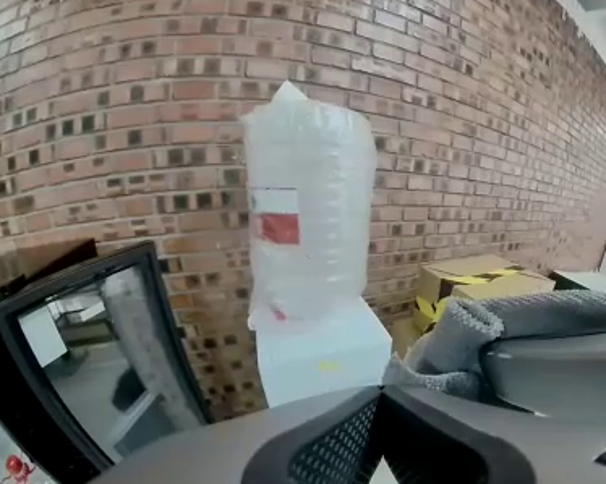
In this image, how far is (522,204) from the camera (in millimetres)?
928

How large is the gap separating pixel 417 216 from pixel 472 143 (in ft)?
1.326

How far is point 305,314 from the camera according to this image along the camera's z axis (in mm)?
454

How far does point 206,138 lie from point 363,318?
2.001 feet

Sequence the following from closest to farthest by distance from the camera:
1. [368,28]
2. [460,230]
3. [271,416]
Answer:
[271,416], [368,28], [460,230]

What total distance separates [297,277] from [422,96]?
2.437 feet

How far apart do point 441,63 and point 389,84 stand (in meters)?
0.251

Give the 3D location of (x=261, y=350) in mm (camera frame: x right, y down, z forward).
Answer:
(-92, 219, 492)

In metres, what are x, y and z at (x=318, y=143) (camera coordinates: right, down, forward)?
(0.020, -0.162, 0.394)

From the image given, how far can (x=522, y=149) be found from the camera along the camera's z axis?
83.8 cm

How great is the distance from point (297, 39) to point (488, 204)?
99.2cm

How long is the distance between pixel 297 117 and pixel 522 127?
3.841 ft

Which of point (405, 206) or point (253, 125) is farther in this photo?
point (405, 206)

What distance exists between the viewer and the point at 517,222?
946 mm

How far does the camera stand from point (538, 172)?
89.7cm

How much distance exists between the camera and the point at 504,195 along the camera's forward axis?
2.906 feet

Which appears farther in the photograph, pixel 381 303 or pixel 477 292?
pixel 381 303

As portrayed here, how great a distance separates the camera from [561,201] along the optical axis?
99.1 cm

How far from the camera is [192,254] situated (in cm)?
71.4

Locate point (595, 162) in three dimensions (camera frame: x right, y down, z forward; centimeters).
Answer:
(219.7, -71.0, 98.3)

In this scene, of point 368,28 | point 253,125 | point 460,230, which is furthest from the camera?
point 460,230

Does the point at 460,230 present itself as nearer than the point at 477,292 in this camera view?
No

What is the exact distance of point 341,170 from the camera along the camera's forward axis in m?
0.402
